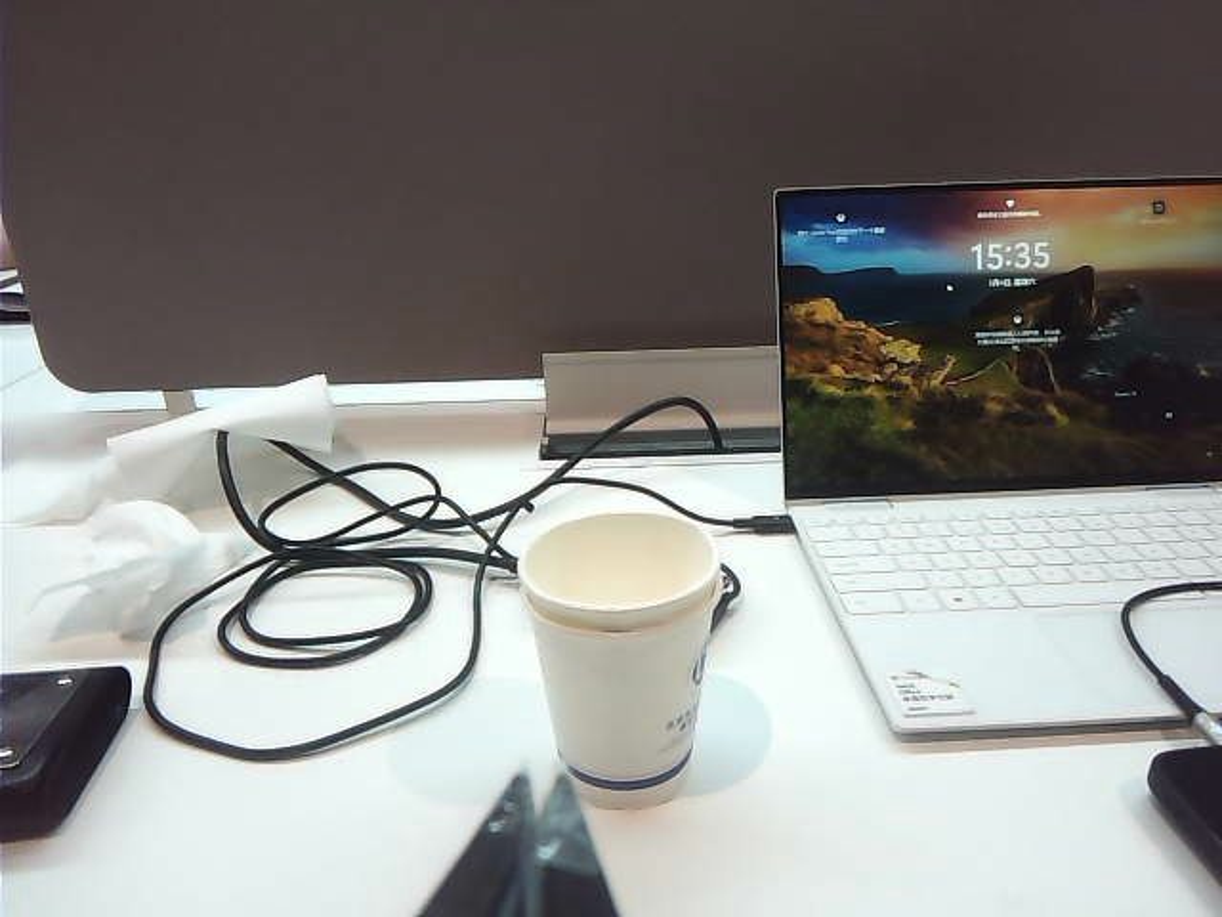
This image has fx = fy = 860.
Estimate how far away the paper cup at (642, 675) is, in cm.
32.6
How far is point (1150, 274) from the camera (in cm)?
55.0
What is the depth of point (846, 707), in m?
0.38
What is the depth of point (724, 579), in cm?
46.6
